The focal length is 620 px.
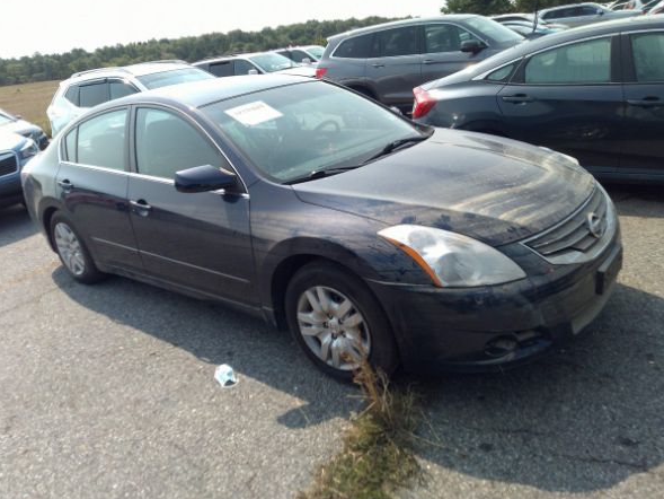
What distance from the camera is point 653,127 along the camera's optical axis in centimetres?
502

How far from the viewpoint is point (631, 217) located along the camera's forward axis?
5.07 metres

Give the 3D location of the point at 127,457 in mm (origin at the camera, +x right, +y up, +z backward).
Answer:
(-994, -1013, -2970)

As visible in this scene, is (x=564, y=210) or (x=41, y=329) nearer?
(x=564, y=210)

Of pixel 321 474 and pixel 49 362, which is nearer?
pixel 321 474

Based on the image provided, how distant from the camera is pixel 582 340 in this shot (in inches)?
133

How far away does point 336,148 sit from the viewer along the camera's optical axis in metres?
3.81

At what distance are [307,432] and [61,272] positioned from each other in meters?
3.73

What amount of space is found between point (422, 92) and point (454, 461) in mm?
4665

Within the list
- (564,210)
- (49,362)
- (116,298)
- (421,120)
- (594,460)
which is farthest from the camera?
(421,120)

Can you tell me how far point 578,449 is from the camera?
2597 millimetres

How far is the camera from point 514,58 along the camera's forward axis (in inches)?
230

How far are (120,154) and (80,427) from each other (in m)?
1.98

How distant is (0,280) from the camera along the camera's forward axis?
5.73 meters

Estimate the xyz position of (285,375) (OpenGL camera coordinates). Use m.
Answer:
(-0.26, -0.71, -3.47)

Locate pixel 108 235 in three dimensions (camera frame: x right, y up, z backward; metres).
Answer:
(-1.65, 0.10, -4.53)

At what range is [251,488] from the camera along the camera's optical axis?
2.65 m

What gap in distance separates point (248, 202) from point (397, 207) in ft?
2.92

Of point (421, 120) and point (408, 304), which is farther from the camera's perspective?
point (421, 120)

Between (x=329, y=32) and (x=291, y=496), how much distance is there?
63161 mm

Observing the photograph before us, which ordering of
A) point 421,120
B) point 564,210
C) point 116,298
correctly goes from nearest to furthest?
point 564,210 → point 116,298 → point 421,120

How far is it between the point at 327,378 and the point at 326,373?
0.06 metres

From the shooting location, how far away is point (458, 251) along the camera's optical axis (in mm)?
2775
